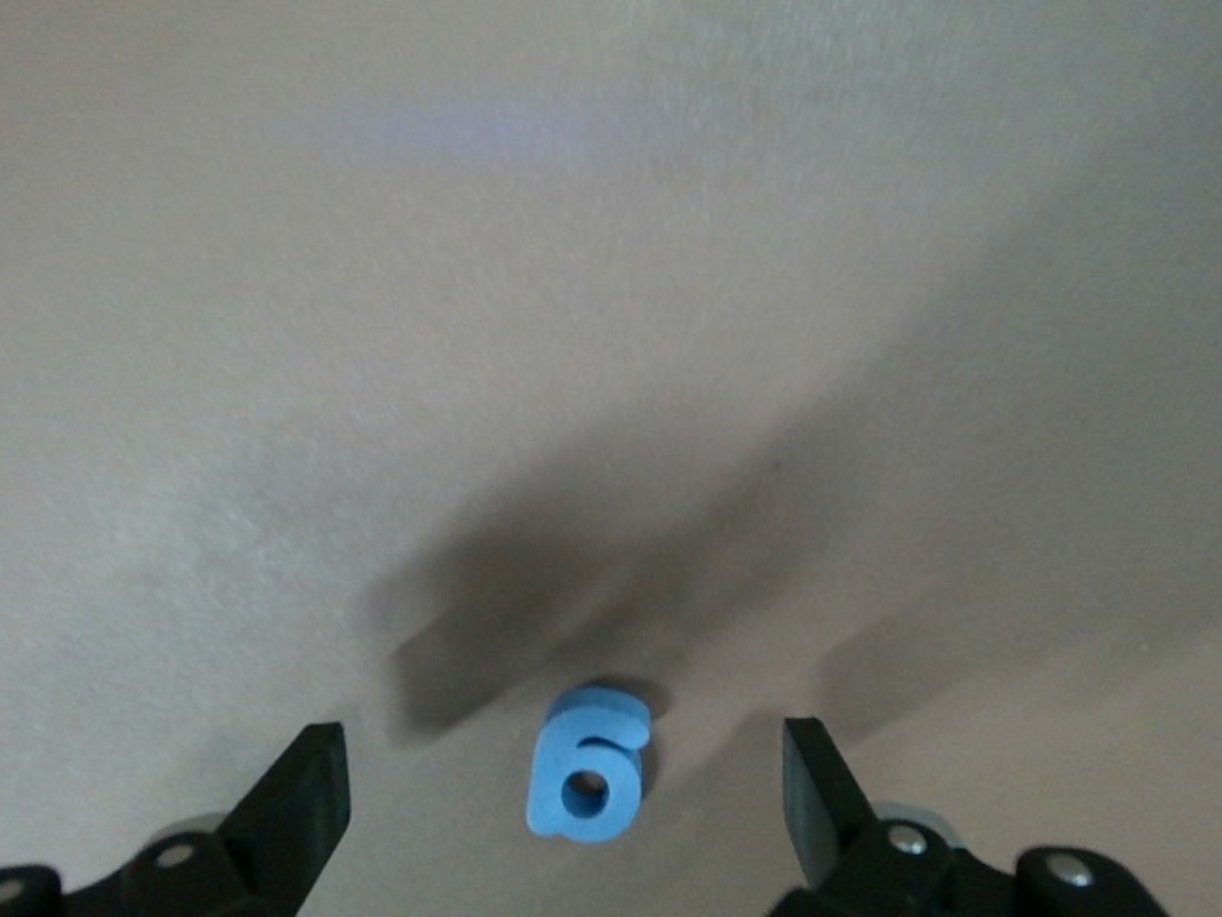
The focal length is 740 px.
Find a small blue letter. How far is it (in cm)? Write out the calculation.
Location: (589, 763)
Edges: (577, 842), (601, 687)
Span in the image = √((601 - 577)² + (842 - 687)²) = 157 px
Real span ≈ 3.4 cm
Distance from the camera = focal length · real span / span in the image = 740 · 3.4 / 157 = 16.0 cm
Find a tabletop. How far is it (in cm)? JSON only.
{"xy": [573, 287], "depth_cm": 14.1}
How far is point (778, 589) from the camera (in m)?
0.15
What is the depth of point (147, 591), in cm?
15.8
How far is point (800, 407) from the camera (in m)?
0.14
